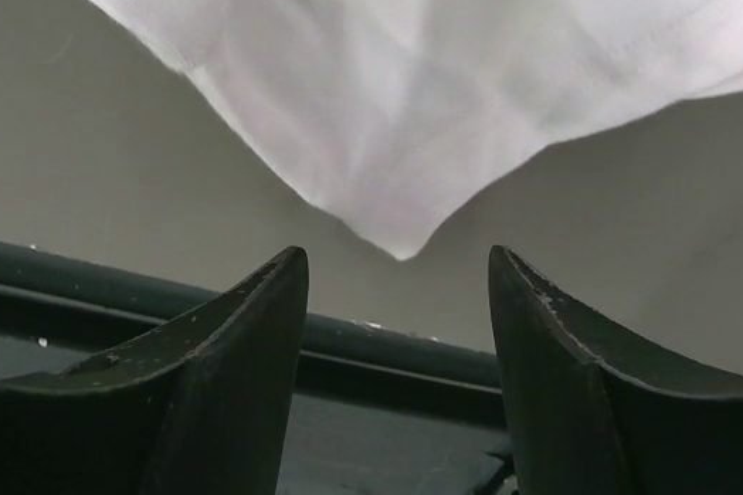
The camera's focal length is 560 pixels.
### Give me the fingertip distance to the white cloth located at (406, 14). Use centimetres. Roughly is fine. Return JSON.
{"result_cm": 6}

